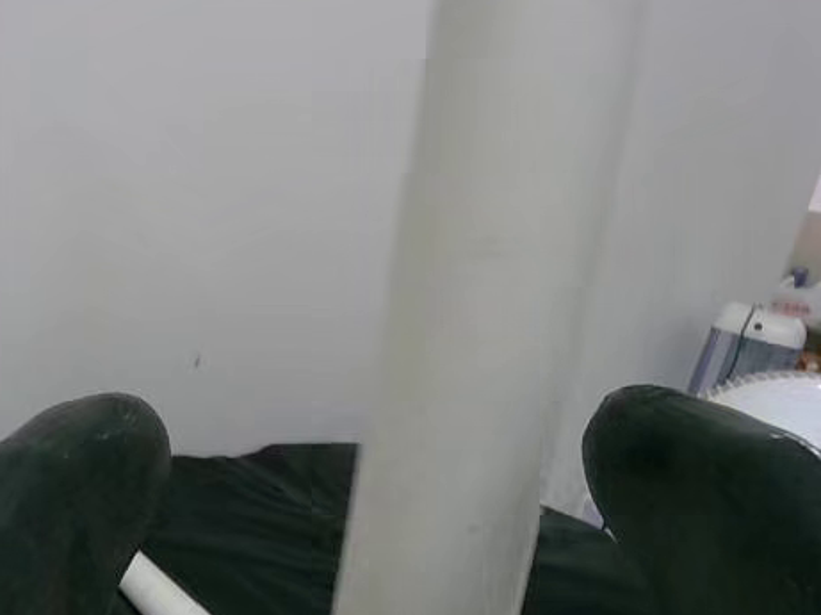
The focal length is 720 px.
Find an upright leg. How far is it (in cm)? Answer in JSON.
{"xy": [455, 407], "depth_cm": 8.1}
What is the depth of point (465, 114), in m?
0.076
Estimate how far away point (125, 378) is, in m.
0.583
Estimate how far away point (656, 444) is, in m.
0.086
